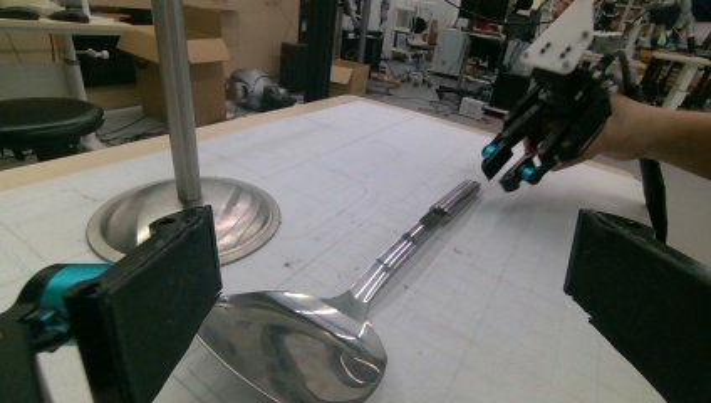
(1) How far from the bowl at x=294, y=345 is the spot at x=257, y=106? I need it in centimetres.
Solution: About 253 centimetres apart.
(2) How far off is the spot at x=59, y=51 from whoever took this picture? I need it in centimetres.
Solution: Its depth is about 154 centimetres.
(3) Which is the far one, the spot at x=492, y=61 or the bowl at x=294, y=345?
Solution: The spot at x=492, y=61 is further.
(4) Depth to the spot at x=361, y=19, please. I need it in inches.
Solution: Its depth is about 129 inches.
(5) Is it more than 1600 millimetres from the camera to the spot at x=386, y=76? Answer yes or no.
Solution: Yes
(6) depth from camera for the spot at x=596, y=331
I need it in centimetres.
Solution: Approximately 25 centimetres.
